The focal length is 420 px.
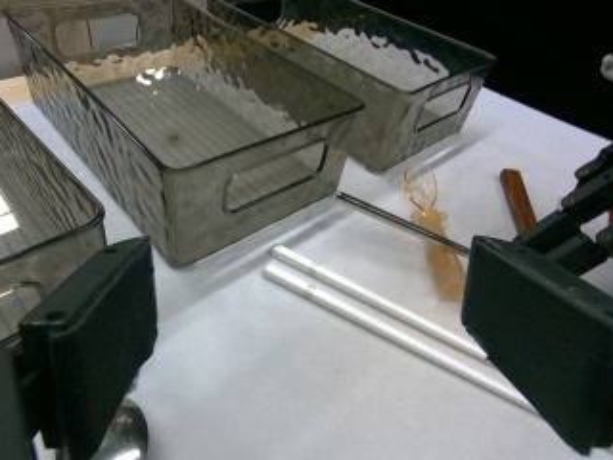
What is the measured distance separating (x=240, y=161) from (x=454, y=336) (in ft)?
0.524

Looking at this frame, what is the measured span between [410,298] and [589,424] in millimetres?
200

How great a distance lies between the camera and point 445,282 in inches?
10.53

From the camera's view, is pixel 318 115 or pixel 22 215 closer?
pixel 22 215

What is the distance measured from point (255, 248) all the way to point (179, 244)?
5.6 centimetres

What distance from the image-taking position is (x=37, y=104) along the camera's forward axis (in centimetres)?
34.9

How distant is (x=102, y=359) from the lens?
68 mm

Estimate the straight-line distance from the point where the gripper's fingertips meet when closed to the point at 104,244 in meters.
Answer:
0.112

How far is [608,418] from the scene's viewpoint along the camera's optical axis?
69mm

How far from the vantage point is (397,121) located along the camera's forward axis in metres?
0.331

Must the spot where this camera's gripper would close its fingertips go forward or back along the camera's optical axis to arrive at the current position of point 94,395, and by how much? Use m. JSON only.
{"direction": "back", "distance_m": 0.048}

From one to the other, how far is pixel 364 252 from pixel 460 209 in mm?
106

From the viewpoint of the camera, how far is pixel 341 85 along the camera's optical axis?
34.7 cm

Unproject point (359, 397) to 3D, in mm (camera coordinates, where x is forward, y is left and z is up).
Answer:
(214, -27, -86)

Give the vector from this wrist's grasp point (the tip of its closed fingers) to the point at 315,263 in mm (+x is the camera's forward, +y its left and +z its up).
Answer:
(159, -4, -14)

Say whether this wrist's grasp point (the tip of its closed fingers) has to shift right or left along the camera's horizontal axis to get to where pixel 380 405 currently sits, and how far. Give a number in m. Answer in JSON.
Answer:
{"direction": "right", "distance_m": 0.036}

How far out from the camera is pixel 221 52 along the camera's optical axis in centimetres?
37.8

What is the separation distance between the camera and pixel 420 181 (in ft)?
1.208

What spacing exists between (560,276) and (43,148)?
0.710 ft

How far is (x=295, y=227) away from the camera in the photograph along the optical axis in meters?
0.299

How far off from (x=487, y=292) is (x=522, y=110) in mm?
500

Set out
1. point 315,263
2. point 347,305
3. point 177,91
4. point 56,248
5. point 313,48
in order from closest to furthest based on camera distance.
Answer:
point 56,248 < point 347,305 < point 315,263 < point 313,48 < point 177,91

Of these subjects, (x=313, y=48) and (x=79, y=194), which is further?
(x=313, y=48)

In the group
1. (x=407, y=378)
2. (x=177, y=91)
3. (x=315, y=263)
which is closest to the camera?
(x=407, y=378)

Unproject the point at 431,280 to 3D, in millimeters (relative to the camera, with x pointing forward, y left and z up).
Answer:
(284, -83, -34)

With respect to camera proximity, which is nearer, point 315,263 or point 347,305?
point 347,305

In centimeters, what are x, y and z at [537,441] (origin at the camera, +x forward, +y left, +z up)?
(21.5, -11.5, -10.6)
